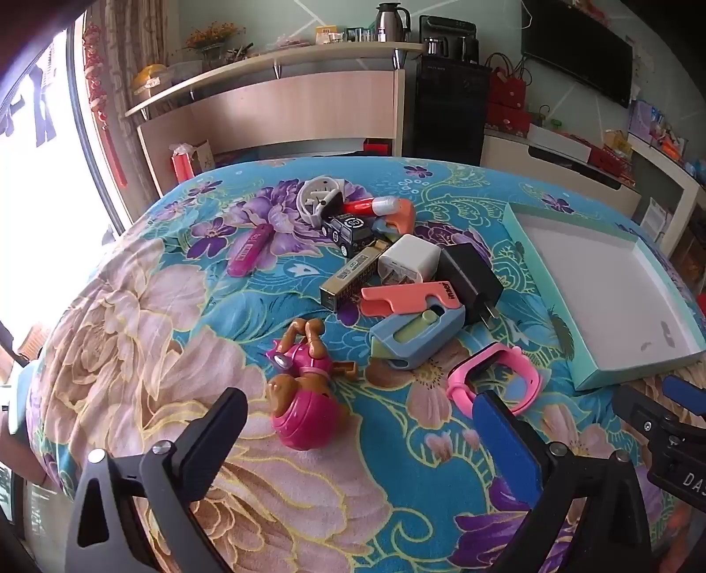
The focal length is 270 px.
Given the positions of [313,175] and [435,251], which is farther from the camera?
[313,175]

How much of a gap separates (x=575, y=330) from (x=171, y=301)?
0.341 m

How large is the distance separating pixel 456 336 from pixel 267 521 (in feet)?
0.571

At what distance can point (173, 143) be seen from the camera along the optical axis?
100.1 cm

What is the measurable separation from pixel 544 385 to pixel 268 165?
20.14 inches

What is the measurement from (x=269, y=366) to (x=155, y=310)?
0.141m

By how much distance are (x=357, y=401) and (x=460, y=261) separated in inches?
4.80

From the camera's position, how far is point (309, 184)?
282 mm

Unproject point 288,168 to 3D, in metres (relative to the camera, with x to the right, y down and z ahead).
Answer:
(-0.120, -0.247, 0.411)

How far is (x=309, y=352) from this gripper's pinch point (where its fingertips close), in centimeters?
3.7

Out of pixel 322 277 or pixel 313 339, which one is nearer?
pixel 313 339

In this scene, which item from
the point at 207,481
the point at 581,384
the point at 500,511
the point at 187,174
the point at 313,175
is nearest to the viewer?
the point at 207,481

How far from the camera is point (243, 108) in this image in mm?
1091

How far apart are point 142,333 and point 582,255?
0.494 m

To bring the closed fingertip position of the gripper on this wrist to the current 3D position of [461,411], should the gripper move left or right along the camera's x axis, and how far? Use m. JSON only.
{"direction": "right", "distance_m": 0.062}

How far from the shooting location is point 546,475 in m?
0.052

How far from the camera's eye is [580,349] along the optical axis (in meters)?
0.145

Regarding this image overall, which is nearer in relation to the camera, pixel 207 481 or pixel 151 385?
pixel 207 481

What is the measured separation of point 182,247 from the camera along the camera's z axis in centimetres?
26.9

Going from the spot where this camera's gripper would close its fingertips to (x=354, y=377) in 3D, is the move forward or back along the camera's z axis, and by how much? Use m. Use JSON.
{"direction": "forward", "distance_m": 0.033}

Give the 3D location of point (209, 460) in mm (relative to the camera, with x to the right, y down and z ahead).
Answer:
(-48, 48, 68)

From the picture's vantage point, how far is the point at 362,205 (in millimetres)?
262

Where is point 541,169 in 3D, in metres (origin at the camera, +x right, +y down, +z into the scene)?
(0.976, -0.755, 1.055)

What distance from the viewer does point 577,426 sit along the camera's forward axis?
13.0 cm

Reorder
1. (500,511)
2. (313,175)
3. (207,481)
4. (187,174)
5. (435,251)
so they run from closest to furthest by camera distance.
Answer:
(207,481) → (500,511) → (435,251) → (313,175) → (187,174)

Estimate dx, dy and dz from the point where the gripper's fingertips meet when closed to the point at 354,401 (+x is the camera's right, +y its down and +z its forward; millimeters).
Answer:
(-2, 20, 27)

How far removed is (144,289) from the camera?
22.3 centimetres
